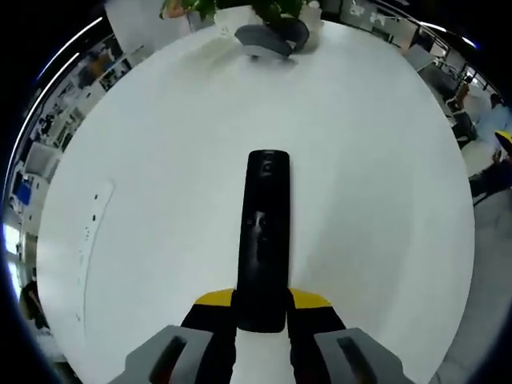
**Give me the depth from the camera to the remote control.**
4.6 in

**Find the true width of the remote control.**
1.4 in

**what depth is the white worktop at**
6.5 in

